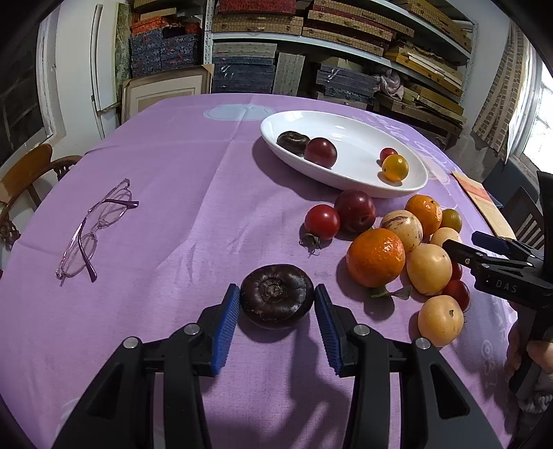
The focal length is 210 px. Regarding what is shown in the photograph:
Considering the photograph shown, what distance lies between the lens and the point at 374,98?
3.767 feet

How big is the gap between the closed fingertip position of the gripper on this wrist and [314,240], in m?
0.062

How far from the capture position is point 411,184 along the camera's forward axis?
0.245 meters

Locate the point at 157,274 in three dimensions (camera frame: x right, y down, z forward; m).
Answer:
(-0.094, 0.030, 0.144)

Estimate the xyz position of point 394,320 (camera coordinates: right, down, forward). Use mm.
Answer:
(91, 67, 139)

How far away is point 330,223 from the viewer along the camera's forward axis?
169mm

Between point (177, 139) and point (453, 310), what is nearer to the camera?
point (453, 310)

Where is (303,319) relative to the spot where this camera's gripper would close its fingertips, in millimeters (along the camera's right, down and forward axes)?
(17, 22, 6)

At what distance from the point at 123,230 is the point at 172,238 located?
60mm

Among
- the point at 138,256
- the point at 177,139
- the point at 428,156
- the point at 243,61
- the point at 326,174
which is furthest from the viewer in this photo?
the point at 243,61

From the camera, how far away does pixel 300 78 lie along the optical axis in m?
1.178

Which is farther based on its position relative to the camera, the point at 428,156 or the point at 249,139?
the point at 428,156

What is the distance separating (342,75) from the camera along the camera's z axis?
40.61 inches

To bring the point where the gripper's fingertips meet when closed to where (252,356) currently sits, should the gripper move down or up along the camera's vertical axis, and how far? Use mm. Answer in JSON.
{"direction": "down", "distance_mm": 40}

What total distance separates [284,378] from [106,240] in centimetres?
19.6

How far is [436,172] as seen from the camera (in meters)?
0.354

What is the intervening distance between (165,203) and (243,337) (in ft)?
0.511

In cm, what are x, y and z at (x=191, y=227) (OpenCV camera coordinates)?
(-7.7, -0.7, 18.0)

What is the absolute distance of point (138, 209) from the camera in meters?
0.188

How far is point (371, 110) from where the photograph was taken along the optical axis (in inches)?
48.37

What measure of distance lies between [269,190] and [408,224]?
14.6cm

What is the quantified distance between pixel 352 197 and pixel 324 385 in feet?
0.489

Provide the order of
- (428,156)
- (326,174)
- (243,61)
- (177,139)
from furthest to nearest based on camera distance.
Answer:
(243,61) → (428,156) → (177,139) → (326,174)

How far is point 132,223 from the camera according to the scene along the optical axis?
175 millimetres

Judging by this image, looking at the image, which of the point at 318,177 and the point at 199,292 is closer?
the point at 199,292

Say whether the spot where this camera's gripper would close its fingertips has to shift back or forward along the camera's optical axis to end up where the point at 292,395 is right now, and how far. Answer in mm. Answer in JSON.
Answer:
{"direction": "back", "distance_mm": 30}

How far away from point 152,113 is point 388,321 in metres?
0.649
